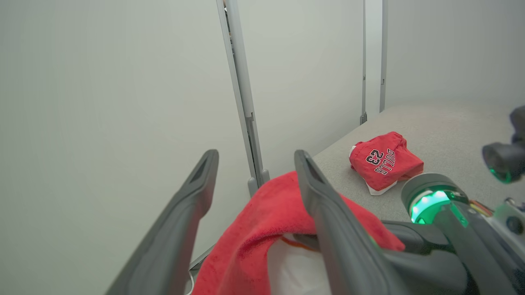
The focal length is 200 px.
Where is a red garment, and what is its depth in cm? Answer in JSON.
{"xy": [383, 161], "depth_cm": 43.9}
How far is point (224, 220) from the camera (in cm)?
77.6
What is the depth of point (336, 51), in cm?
110.4
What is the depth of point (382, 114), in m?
0.968
